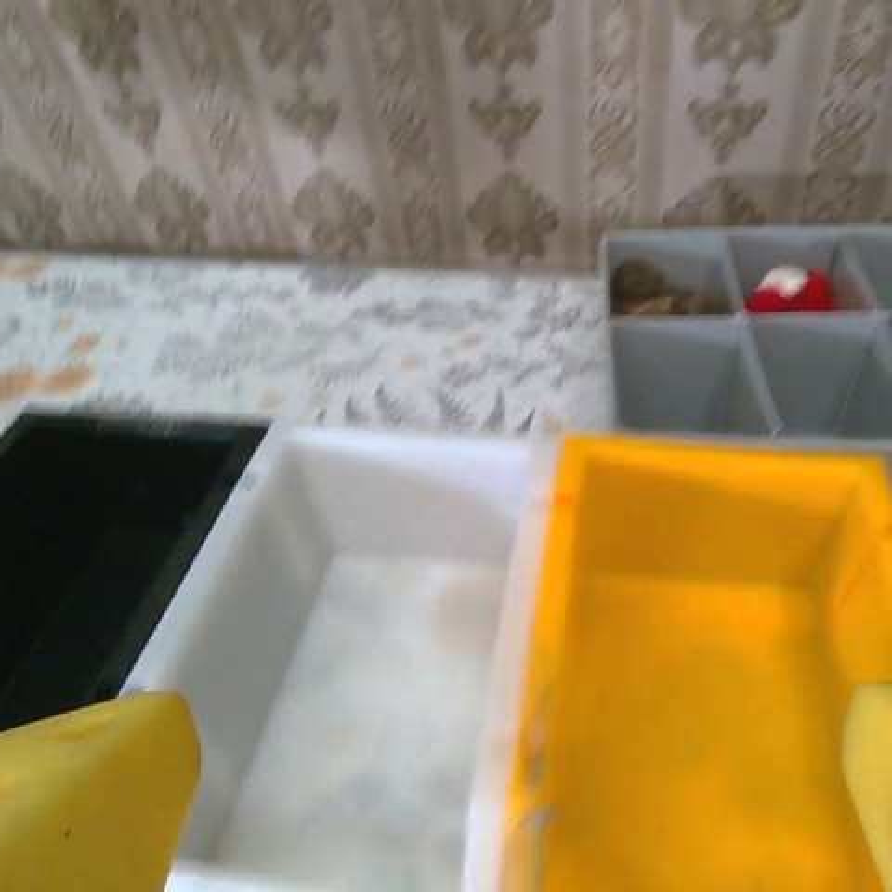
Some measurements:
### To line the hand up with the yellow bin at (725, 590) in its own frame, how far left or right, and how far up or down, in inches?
right 3.7 / down 4.7

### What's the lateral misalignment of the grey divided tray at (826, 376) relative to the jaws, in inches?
right 6.0

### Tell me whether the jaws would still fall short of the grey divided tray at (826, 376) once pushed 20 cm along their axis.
yes

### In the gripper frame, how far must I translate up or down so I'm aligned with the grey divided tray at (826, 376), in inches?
down 1.8

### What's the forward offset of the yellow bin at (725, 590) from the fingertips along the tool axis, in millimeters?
189

